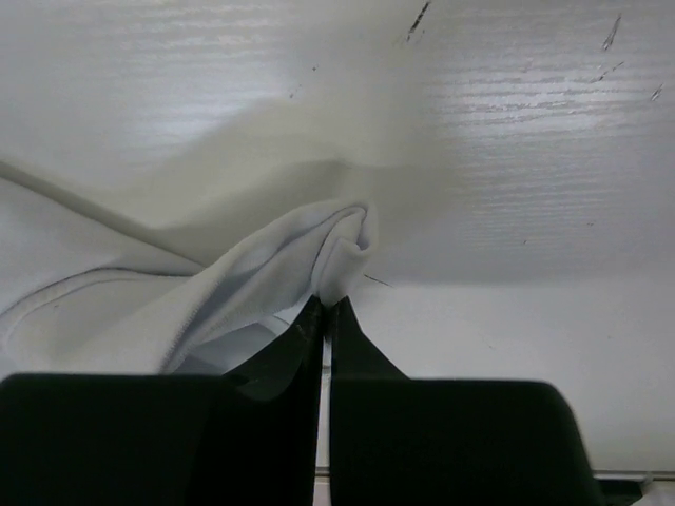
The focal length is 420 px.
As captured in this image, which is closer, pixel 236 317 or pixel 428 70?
pixel 428 70

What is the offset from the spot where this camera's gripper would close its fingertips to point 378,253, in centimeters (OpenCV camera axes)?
(1.8, -1.8, 0.7)

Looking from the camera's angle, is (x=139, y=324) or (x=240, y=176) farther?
(x=139, y=324)

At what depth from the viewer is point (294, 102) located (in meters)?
0.114

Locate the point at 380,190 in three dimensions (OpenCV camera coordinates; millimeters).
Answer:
(11, -19, 135)

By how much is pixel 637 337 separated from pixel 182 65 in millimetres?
217

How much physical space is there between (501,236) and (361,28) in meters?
0.086

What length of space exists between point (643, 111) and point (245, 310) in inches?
5.53

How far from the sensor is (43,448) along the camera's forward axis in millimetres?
31

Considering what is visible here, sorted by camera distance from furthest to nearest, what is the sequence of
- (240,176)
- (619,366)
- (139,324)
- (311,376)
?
(619,366) > (139,324) > (240,176) > (311,376)

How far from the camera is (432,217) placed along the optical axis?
0.143 metres

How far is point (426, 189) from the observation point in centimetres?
13.4

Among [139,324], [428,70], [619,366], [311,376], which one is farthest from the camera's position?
[619,366]

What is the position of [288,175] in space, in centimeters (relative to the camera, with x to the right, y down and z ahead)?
(-1.9, -2.4, 13.2)

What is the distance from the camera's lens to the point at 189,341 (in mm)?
153

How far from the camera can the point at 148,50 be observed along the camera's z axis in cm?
10.5

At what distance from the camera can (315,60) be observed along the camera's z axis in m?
0.106

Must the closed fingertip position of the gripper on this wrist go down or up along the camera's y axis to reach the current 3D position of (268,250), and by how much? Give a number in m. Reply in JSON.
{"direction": "up", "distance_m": 0.019}

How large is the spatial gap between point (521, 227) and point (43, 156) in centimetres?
15.9

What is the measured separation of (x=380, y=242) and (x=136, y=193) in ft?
0.282

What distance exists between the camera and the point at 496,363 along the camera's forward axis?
211 millimetres

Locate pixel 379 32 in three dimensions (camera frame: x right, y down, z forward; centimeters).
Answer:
(0.8, -5.3, 10.0)

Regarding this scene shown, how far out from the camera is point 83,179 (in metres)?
0.136

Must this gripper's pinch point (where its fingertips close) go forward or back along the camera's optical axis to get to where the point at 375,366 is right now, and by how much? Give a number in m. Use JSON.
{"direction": "back", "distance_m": 0.064}

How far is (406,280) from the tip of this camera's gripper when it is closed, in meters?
0.035

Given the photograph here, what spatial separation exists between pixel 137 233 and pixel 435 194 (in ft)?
0.354
